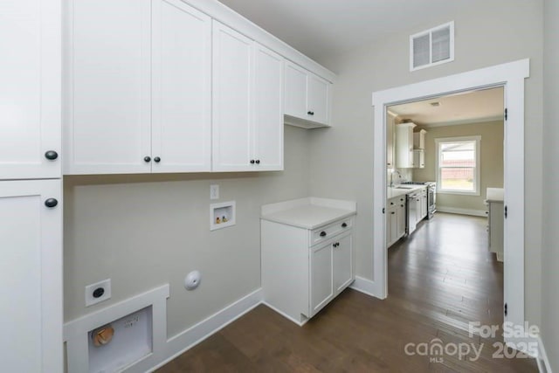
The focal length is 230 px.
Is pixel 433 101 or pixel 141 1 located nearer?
pixel 141 1

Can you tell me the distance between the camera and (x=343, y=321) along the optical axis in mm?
2061

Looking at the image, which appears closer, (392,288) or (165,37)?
(165,37)

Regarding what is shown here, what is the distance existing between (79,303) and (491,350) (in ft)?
9.10

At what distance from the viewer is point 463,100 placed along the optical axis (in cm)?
433

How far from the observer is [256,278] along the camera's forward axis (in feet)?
7.58

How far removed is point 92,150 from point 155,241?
2.40ft

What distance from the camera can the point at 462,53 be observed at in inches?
75.8

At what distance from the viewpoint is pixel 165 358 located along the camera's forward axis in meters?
1.64

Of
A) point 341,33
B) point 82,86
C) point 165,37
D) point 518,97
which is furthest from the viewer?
point 341,33

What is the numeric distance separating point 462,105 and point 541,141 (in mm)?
3828

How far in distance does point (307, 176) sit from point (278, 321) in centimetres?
161

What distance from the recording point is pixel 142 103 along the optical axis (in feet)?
4.09

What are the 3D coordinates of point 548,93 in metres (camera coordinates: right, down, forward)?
(1.70, -0.59, 1.48)

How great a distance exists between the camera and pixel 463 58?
1.92m

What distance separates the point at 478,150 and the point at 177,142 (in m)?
7.62

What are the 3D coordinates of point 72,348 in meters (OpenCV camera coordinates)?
(-1.13, 0.89, 1.28)

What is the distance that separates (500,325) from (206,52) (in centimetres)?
314

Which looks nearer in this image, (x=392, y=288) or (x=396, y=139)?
(x=392, y=288)

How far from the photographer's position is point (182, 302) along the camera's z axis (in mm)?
1742

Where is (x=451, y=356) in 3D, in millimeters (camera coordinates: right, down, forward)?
(1231, 1222, 1679)

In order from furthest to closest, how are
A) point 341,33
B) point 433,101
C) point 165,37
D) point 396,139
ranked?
point 396,139 → point 433,101 → point 341,33 → point 165,37

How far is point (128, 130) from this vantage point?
121 centimetres
